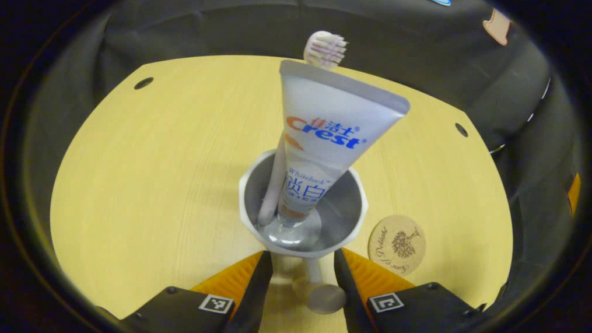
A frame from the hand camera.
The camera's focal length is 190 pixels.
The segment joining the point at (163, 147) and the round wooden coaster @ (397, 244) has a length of 15 inches.
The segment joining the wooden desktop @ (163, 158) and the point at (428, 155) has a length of 19 inches.
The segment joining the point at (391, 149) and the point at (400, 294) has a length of 11 inches.
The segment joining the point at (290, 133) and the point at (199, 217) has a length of 7 inches.
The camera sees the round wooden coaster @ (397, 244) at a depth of 8 inches.
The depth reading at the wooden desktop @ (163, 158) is 9 inches.
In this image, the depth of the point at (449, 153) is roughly 13 inches.
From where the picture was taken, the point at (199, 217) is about 8 inches away.
